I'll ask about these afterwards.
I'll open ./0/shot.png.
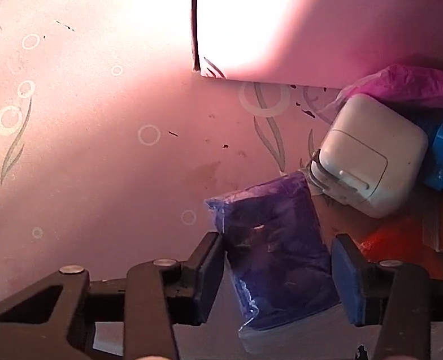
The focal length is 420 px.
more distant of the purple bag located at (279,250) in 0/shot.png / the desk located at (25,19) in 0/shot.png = The desk
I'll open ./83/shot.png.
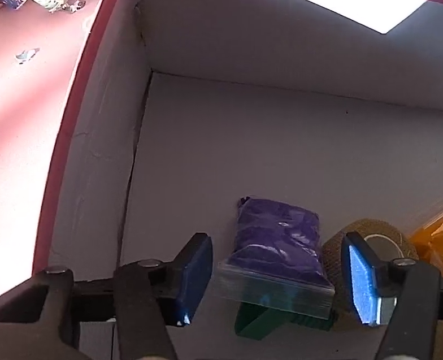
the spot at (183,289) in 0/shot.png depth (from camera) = 0.10 m
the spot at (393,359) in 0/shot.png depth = 0.06 m
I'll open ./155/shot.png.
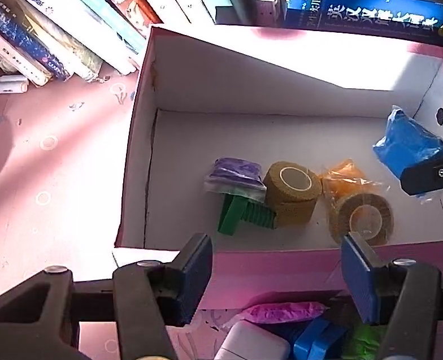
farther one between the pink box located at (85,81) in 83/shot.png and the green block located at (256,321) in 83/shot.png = The green block
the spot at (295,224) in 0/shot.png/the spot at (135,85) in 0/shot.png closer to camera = The spot at (295,224) in 0/shot.png
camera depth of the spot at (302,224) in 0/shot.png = 0.15 m
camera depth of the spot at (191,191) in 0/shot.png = 0.19 m
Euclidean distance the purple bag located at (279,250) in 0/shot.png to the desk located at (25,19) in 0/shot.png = 0.19 m
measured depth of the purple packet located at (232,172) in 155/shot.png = 0.34 m
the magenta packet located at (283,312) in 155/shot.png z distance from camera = 0.28 m
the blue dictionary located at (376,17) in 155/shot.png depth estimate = 0.40 m
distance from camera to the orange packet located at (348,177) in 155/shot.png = 0.37 m
